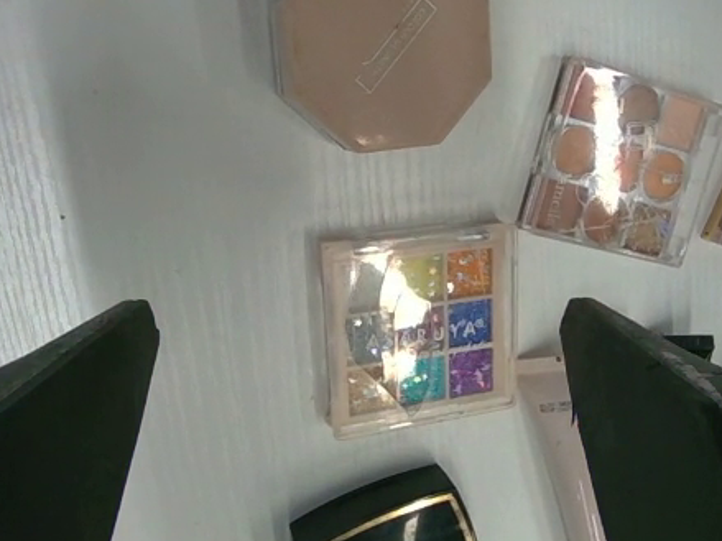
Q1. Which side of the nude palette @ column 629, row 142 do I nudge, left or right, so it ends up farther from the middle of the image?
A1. left

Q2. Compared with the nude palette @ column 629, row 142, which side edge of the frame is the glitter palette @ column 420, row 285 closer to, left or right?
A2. left

